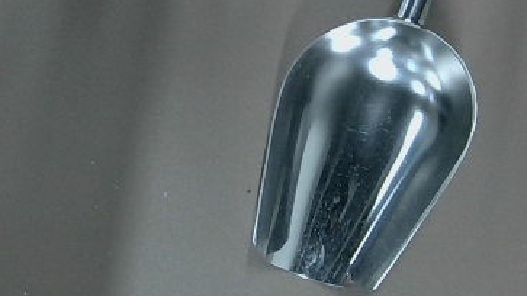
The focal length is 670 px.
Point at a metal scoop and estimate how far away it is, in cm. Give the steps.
Pixel: (372, 128)
Endpoints: (340, 26), (475, 109)
Span in the image = sqrt((475 - 340)^2 + (109 - 26)^2) = 158 px
True span ≈ 7.8 cm
Depth = focal length * true span / span in the image = 670 * 7.8 / 158 = 33.1 cm
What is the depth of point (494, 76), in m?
0.374
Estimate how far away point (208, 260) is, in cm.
36.9
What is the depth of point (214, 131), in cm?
37.1
